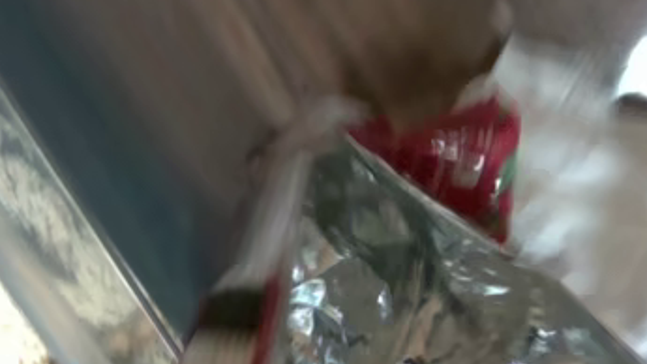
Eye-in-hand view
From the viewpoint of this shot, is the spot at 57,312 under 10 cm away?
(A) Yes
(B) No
(B)

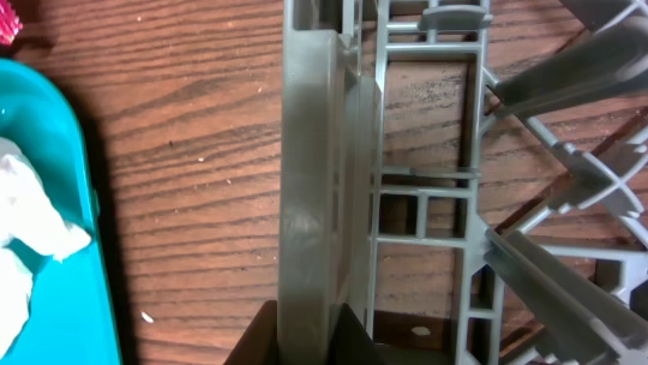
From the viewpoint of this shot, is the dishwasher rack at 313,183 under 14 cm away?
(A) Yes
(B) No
(A)

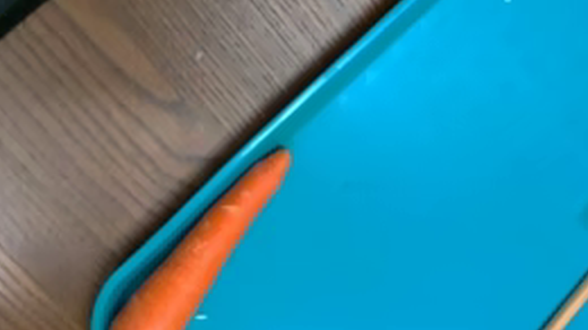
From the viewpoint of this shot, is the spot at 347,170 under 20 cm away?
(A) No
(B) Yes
(A)

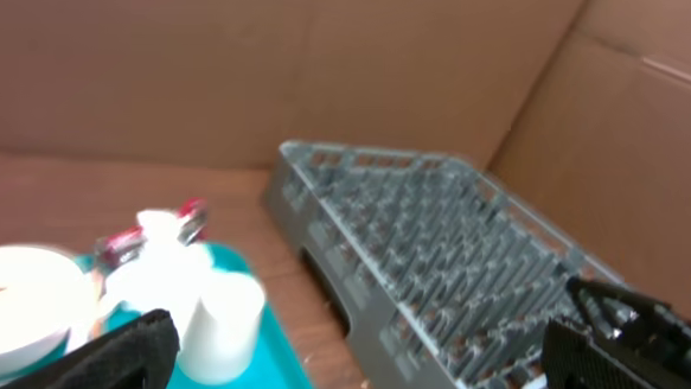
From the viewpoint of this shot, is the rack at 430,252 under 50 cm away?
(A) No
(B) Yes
(A)

